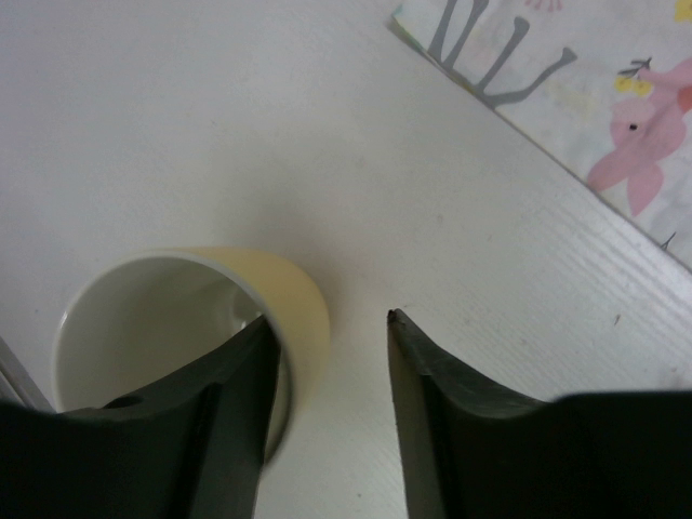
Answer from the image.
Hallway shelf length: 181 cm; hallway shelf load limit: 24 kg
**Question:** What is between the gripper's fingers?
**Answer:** The cup's wall

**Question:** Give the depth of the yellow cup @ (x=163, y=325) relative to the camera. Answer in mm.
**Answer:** 175 millimetres.

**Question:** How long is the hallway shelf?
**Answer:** 181 cm

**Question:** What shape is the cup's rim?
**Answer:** Round

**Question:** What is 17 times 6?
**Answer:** 102

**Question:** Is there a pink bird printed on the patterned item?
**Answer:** Yes, there is

